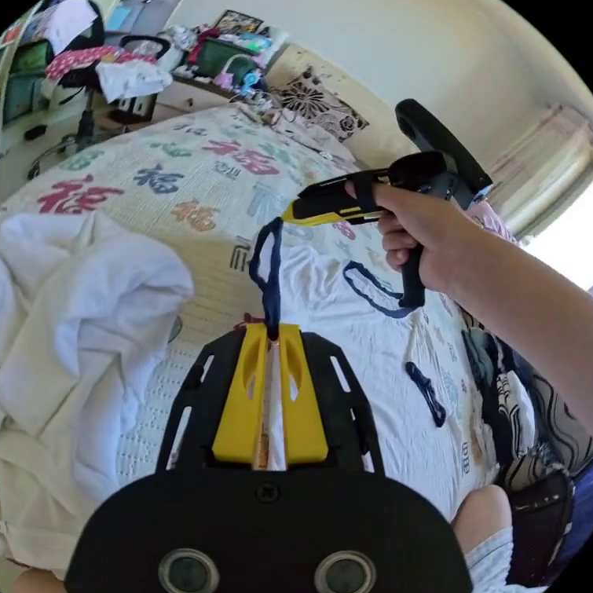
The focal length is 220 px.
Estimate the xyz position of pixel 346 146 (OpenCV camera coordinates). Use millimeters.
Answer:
(600, -1713, 2182)

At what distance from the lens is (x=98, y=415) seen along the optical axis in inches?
4.61

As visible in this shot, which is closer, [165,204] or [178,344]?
[178,344]

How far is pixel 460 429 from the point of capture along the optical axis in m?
0.56

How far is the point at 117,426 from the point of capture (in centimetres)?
13.3

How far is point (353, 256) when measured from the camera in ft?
2.33

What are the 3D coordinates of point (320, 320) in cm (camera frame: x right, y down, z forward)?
(4.8, 4.7, 43.9)

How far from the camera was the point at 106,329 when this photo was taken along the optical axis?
146mm

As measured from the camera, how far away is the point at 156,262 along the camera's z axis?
6.80 inches

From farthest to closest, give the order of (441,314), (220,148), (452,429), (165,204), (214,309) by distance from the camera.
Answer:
(441,314)
(220,148)
(452,429)
(165,204)
(214,309)

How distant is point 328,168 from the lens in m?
1.37

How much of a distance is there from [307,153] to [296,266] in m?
1.25

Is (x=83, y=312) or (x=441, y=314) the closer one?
(x=83, y=312)

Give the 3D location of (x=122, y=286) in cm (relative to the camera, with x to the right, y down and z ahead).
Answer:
(-13.7, -1.1, 14.0)

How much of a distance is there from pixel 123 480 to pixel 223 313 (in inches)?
10.23

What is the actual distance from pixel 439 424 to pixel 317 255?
580mm

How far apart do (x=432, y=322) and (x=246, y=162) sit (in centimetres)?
96.5

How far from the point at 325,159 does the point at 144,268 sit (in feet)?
5.70

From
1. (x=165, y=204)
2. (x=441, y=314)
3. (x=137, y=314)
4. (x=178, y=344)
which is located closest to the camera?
(x=137, y=314)

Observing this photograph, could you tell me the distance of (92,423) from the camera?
0.11 metres

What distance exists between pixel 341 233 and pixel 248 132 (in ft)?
2.70

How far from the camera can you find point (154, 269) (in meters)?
0.17

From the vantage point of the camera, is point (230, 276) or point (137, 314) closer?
point (137, 314)
